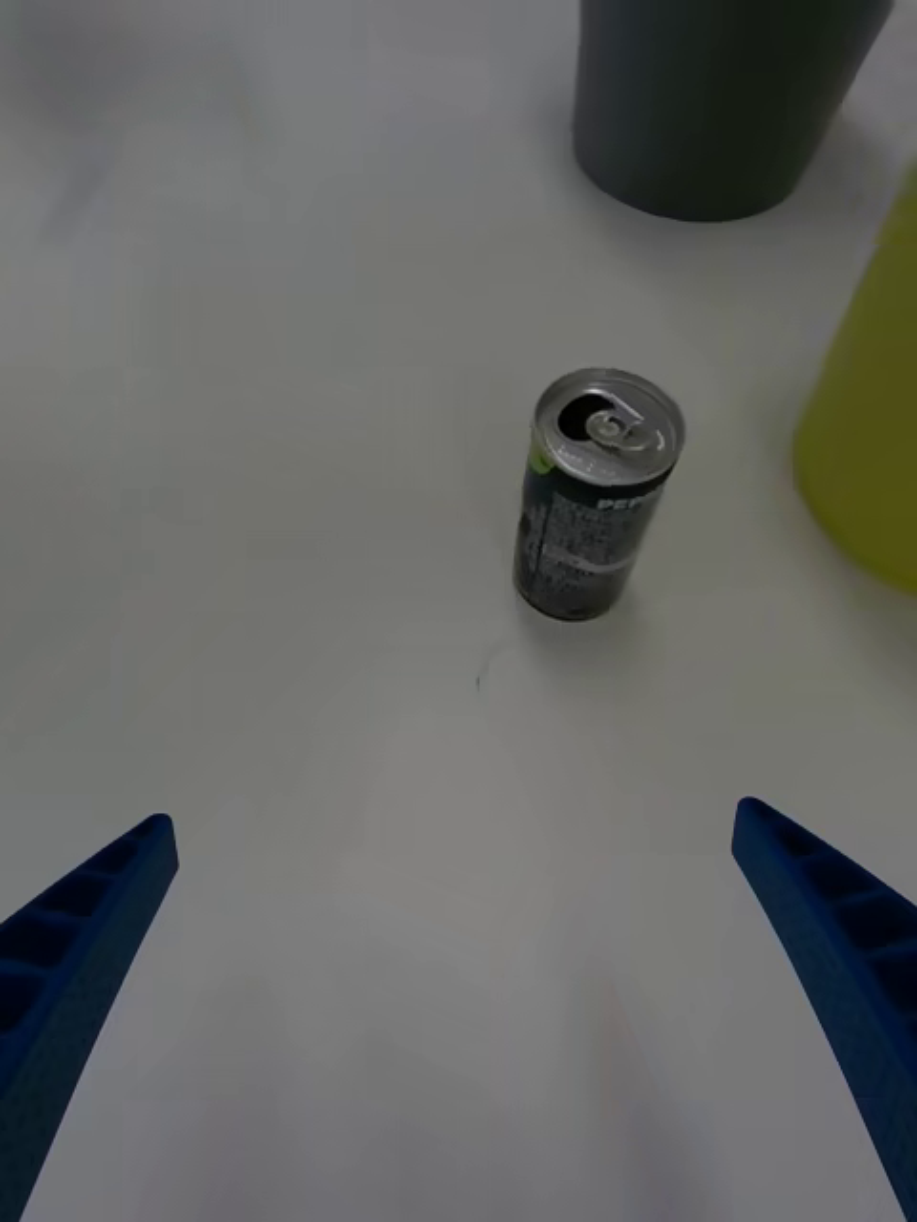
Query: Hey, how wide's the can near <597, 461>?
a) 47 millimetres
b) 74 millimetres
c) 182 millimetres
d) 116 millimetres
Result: a)
